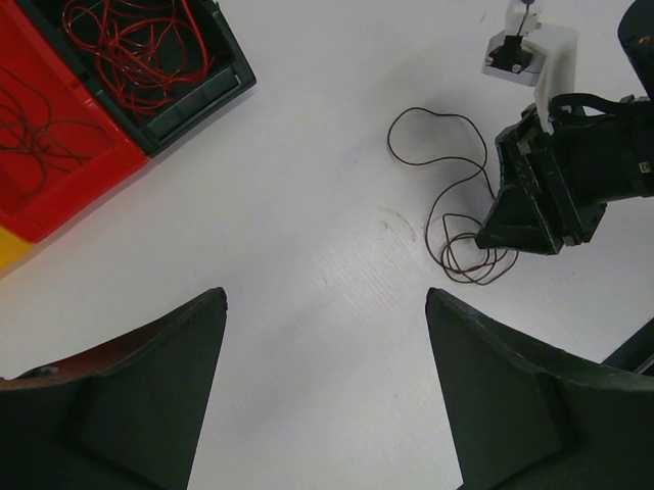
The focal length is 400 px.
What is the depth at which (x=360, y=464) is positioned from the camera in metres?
0.36

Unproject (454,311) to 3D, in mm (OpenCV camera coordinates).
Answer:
(37, 18, 119)

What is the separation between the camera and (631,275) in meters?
0.40

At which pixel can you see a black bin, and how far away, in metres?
(194, 97), 0.343 metres

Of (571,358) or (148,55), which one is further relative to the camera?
(148,55)

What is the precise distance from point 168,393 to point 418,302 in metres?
0.31

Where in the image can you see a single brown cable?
[447,188]

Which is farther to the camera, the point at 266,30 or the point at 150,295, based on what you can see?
the point at 266,30

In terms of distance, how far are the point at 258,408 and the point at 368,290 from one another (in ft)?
0.48

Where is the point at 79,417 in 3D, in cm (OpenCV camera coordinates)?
(-4.0, 2.6, 6.3)

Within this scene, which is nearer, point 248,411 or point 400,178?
point 248,411

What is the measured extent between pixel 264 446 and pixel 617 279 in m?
0.38

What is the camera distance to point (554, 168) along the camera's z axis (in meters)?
0.26

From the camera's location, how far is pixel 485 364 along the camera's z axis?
94mm

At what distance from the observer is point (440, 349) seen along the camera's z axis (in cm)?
13.2

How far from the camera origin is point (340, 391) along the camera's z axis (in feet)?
1.20

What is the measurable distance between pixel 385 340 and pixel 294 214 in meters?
0.14

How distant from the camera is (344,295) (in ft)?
1.23

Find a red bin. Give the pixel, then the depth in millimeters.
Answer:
(82, 190), 334 millimeters

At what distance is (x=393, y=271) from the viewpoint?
0.38m
